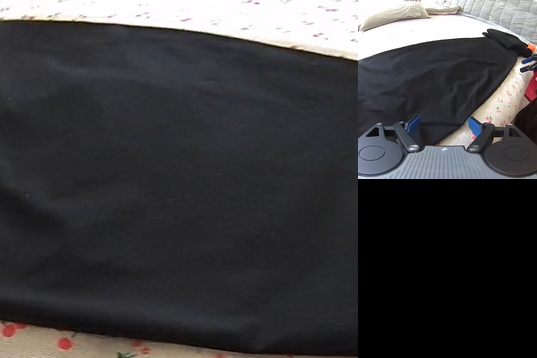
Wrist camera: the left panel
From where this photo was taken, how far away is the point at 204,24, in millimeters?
388 millimeters
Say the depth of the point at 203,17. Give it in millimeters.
401 millimeters
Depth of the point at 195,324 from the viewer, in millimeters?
171 millimeters
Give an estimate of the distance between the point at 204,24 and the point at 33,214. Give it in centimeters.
24.3 centimeters
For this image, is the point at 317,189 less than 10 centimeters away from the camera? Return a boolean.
False
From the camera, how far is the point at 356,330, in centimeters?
16.0 centimeters
